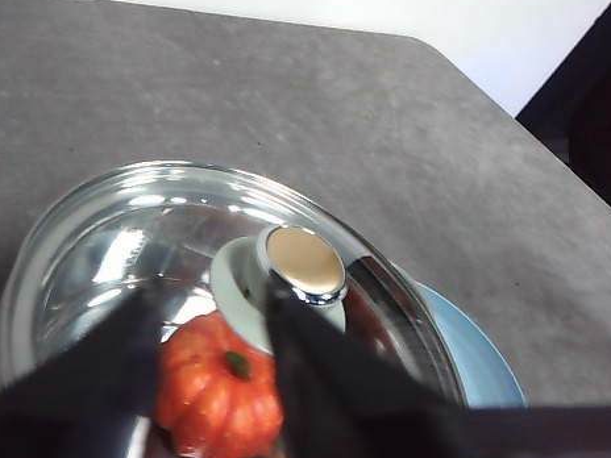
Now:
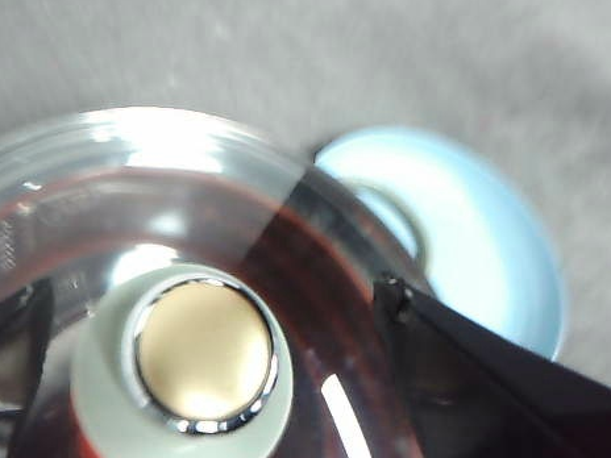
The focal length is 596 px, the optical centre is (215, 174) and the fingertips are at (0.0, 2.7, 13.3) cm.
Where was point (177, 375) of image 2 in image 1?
[289, 265]
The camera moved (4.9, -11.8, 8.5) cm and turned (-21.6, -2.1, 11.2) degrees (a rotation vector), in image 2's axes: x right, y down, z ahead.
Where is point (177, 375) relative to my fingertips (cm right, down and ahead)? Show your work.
Match in image 1: (289, 265)
Lens distortion: small
With the camera's turn undone = (289, 265) rotated by (21.6, 2.1, -11.2) degrees = (307, 20)
Disparity in y = 20 - 375 = -355 px
Pixels from centre = 20 - 174 = -154 px
Depth = (focal length · move down - pixels from centre · move ahead) / disparity = (596 · (-11.8) - (-154) · 8.5) / (-355) = (-7032.8 - (-1309)) / (-355) = -5723.8 / (-355) = 16.1 cm
Right of the camera = (x - centre x) · depth / focal length = (177 - 215) · 16.1 / 596 = -1.0 cm
Down from the camera = (y - centre y) · depth / focal length = (375 - 174) · 16.1 / 596 = 5.4 cm
From the fingertips = (right, down, depth) - fingertips = (-1.0, 5.4, 16.1) - (0.0, 2.7, 13.3) = (-1.0, 2.7, 2.8) cm
Between the fingers? no
